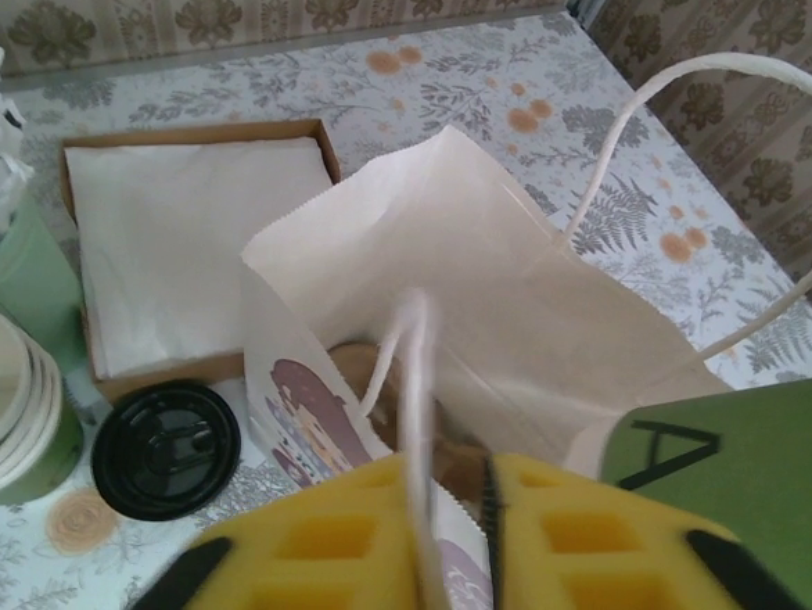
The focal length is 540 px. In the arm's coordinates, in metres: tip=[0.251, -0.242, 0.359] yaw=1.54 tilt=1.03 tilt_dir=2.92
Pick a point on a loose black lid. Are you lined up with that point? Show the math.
Loose black lid: pixel (165, 448)
Where the gripper would land if lowered straight down: (312, 576)
Offset right in the picture ≈ -0.110 m
Offset up in the picture ≈ 0.075 m
Picture right, in the arm's axes = (cos(yaw), sin(yaw)) = (cos(1.54), sin(1.54)) = (0.031, 1.000)
Picture up, in the arm's axes = (-sin(yaw), cos(yaw)) = (-1.000, 0.031)
Move = offset right · picture right + offset up · picture up = -0.110 · (0.031, 1.000) + 0.075 · (-1.000, 0.031) = (-0.078, -0.108) m
Target = tip + move = (0.251, -0.242) + (-0.078, -0.108) = (0.173, -0.350) m
Length of the move = √((-0.078)² + (-0.108)²) = 0.133 m
Lined up (within 0.02 m)? 0.133 ≥ 0.02, so no
